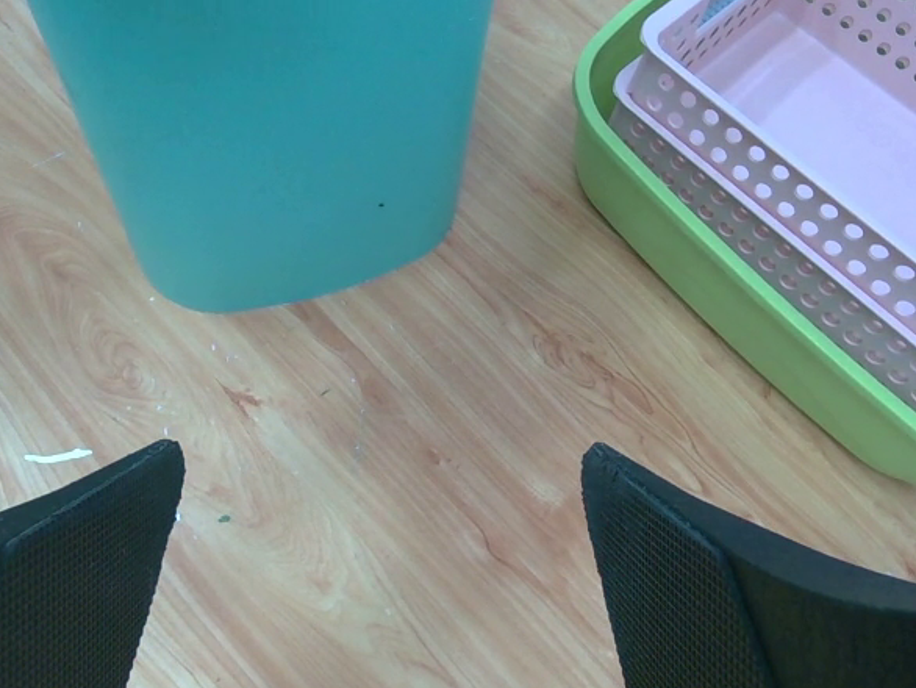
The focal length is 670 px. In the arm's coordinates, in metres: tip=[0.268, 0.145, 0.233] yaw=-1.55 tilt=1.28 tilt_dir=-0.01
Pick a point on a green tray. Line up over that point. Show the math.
Green tray: pixel (869, 421)
Where the gripper would land: (347, 576)
Gap right in the image ≈ 0.265 m
Gap up in the image ≈ 0.074 m
Image right, in the arm's axes = (cos(yaw), sin(yaw)) = (cos(-1.55), sin(-1.55)) = (0.021, -1.000)
Image up, in the arm's axes = (-sin(yaw), cos(yaw)) = (1.000, 0.021)
Move = gap right · image right + gap up · image up = 0.265 · (0.021, -1.000) + 0.074 · (1.000, 0.021) = (0.080, -0.263) m
New position = tip + move = (0.268, 0.145) + (0.080, -0.263) = (0.348, -0.118) m
Length of the move = √(0.080² + (-0.263)²) = 0.275 m
Lined up already (within 0.02 m)? 0.275 ≥ 0.02, so no
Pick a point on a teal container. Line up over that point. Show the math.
Teal container: pixel (277, 108)
Where the gripper would land: (347, 576)
Gap right in the image ≈ -0.041 m
Gap up in the image ≈ 0.166 m
Image right, in the arm's axes = (cos(yaw), sin(yaw)) = (cos(-1.55), sin(-1.55)) = (0.021, -1.000)
Image up, in the arm's axes = (-sin(yaw), cos(yaw)) = (1.000, 0.021)
Move = gap right · image right + gap up · image up = -0.041 · (0.021, -1.000) + 0.166 · (1.000, 0.021) = (0.165, 0.044) m
New position = tip + move = (0.268, 0.145) + (0.165, 0.044) = (0.433, 0.189) m
Length of the move = √(0.165² + 0.044²) = 0.171 m
Lined up already (within 0.02 m)? 0.171 ≥ 0.02, so no
